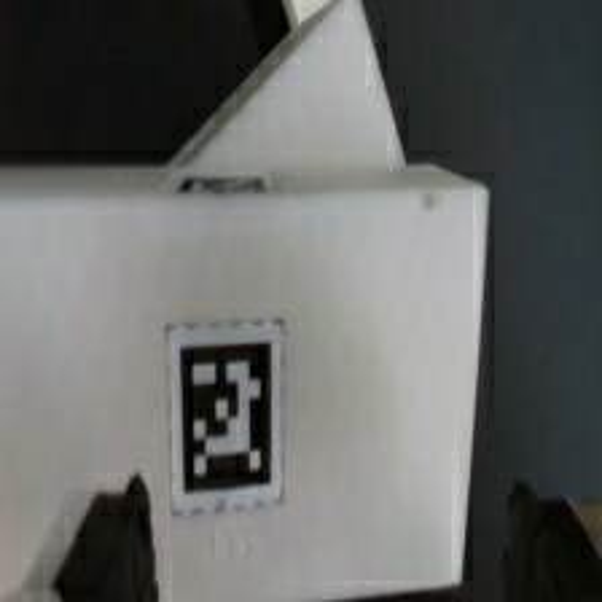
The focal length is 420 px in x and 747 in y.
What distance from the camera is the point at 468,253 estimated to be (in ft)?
0.317

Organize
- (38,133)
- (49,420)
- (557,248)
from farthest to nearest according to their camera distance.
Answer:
(557,248) → (38,133) → (49,420)

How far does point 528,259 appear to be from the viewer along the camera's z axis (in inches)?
11.05

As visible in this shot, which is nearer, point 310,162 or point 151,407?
point 151,407

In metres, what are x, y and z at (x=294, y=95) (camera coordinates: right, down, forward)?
(-0.003, -0.033, 0.122)

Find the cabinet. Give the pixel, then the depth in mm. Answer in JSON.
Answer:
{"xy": [323, 296], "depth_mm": 93}

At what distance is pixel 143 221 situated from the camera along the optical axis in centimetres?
8.5

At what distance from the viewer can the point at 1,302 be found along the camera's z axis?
8.4 centimetres

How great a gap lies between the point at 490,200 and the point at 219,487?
0.229 m

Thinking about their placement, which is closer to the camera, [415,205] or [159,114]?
[415,205]

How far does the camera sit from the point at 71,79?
22.6cm

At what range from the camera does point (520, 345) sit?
289mm

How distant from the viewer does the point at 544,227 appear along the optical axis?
0.279 meters

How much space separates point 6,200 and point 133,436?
0.117 feet

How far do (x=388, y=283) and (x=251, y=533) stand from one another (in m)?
0.046

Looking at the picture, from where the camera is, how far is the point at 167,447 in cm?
9.4

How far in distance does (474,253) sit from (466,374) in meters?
0.017

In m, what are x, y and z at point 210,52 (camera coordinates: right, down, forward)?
(-0.052, -0.076, 0.235)
